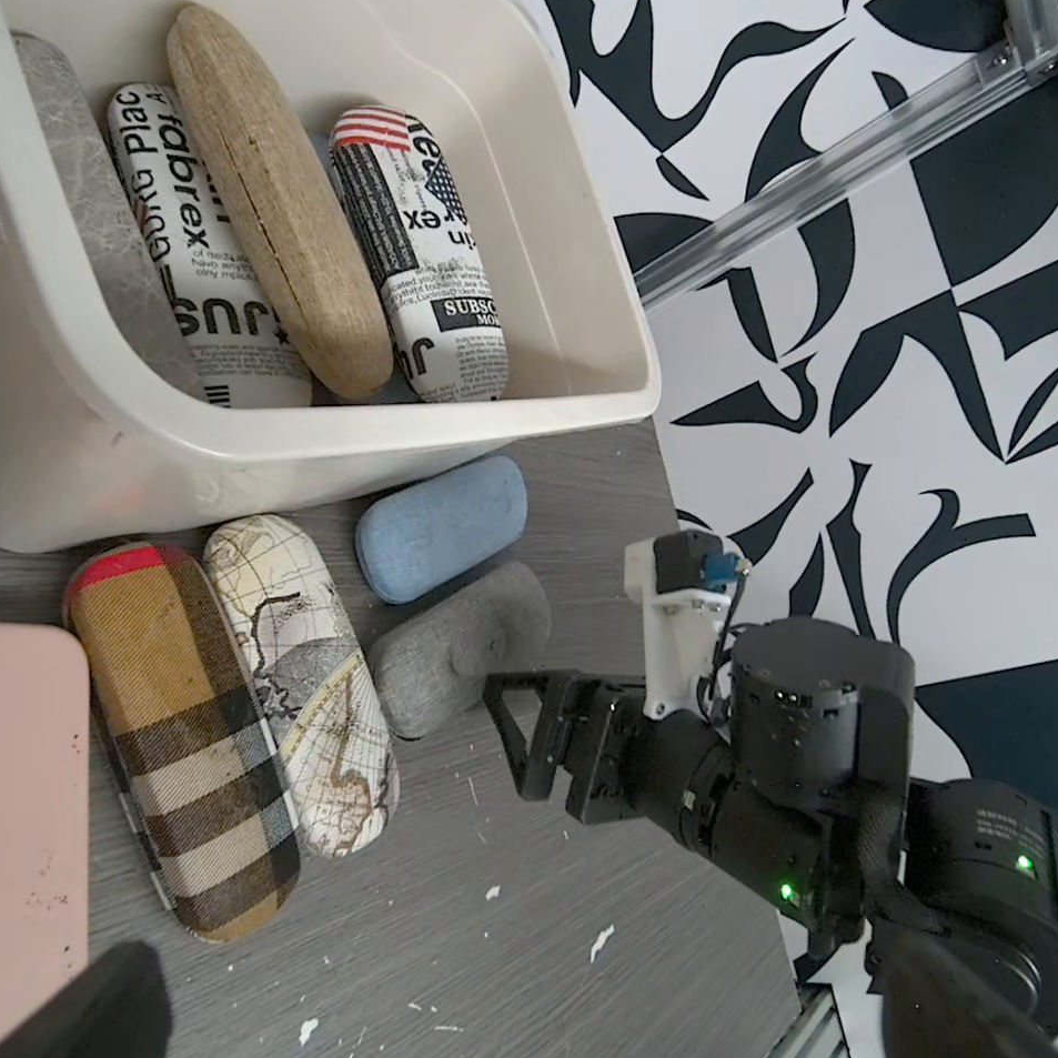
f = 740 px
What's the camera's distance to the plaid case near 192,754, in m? Approx. 0.296 m.
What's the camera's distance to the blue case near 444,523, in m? Approx. 0.446 m.
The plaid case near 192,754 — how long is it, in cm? Approx. 15.7 cm.
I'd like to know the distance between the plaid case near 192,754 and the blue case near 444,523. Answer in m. Approx. 0.199 m.
